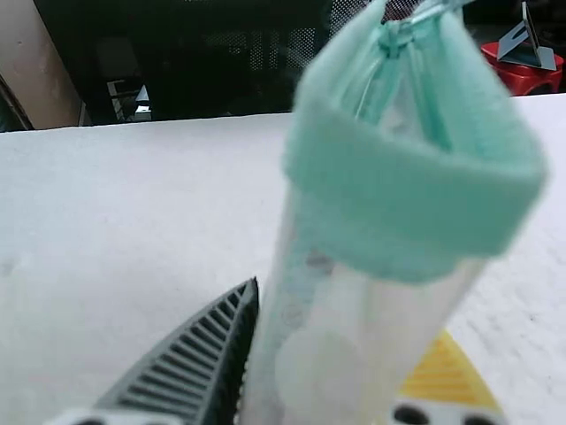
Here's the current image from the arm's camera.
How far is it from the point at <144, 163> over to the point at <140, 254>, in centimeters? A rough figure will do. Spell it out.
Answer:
Thirteen centimetres
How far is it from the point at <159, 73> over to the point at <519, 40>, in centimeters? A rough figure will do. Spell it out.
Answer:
One hundred forty-four centimetres
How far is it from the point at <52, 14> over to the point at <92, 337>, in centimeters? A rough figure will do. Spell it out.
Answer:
One hundred thirty centimetres
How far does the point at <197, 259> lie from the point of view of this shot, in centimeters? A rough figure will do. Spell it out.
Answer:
Thirty-two centimetres
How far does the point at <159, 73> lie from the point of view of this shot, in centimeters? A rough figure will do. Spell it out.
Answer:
Sixty centimetres
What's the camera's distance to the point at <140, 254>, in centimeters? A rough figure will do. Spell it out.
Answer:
Thirty-two centimetres
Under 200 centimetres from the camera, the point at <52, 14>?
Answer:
Yes
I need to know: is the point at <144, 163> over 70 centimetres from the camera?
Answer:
No
